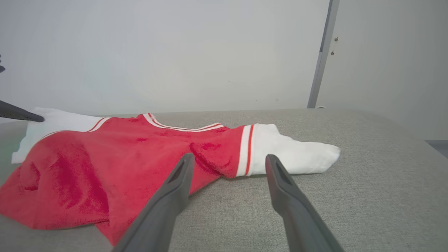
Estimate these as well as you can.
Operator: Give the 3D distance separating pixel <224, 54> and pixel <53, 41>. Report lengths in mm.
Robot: 480 millimeters
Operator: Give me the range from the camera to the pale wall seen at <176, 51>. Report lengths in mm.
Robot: 525 millimeters
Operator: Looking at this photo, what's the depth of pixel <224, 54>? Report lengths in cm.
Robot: 52.5 centimeters
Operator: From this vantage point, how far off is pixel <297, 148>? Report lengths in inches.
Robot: 8.8 inches
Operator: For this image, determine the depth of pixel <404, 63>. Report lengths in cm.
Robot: 55.2 centimeters
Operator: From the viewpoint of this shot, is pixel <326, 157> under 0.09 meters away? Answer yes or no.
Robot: no
